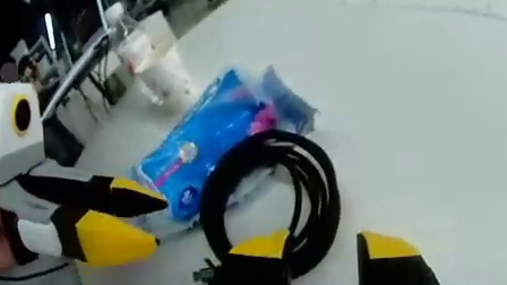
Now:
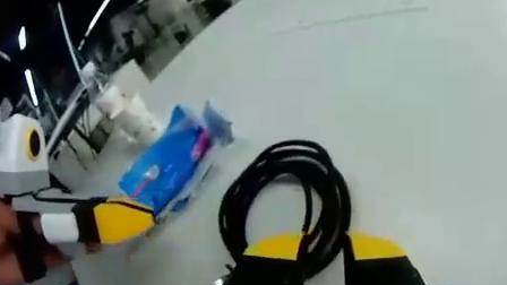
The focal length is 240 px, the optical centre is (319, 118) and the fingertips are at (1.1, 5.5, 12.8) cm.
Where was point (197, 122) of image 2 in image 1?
[258, 95]
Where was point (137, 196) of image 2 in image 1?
[164, 181]
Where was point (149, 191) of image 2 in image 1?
[182, 177]
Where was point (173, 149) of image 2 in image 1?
[220, 125]
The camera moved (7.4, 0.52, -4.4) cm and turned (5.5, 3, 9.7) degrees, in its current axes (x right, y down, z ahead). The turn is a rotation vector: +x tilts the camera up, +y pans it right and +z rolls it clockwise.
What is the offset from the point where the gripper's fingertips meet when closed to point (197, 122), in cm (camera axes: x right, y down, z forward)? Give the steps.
Match in image 1: (258, 95)
Lens distortion: too large to triangulate
Estimated depth ~ 25.1 cm
Right of the camera ~ -13.9 cm
Down from the camera ~ 0.4 cm
Offset = (right, down, depth) - fingertips = (-13.9, 0.4, 25.1) - (1.1, 5.5, 12.8) = (-15.0, -5.1, 12.3) cm
Between the fingers? no
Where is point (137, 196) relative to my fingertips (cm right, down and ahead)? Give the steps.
Match in image 1: (164, 181)
Lens distortion: too large to triangulate
Estimated depth ~ 20.4 cm
Right of the camera ~ -20.6 cm
Down from the camera ~ 8.8 cm
Offset = (right, down, depth) - fingertips = (-20.6, 8.8, 20.4) - (1.1, 5.5, 12.8) = (-21.7, 3.3, 7.6) cm
Between the fingers? no
